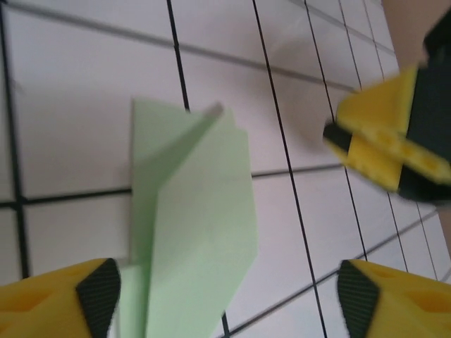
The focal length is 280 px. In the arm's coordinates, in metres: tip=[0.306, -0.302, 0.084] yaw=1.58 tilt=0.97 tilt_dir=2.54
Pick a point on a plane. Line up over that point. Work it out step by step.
Plane: pixel (190, 212)
Spot straight below the gripper: (135, 263)
Offset right in the picture ≈ 0.033 m
Offset up in the picture ≈ 0.031 m
Picture right, in the arm's axes = (cos(yaw), sin(yaw)) = (cos(1.58), sin(1.58)) = (-0.009, 1.000)
Picture up, in the arm's axes = (-sin(yaw), cos(yaw)) = (-1.000, -0.009)
Move = offset right * picture right + offset up * picture up = 0.033 * (-0.009, 1.000) + 0.031 * (-1.000, -0.009) = (-0.031, 0.033) m
Target = tip + move = (0.306, -0.302) + (-0.031, 0.033) = (0.275, -0.269) m
Distance to move = sqrt((-0.031)^2 + 0.033^2) = 0.045 m
Lined up before moving (within 0.02 m)? 0.045 >= 0.02, so no
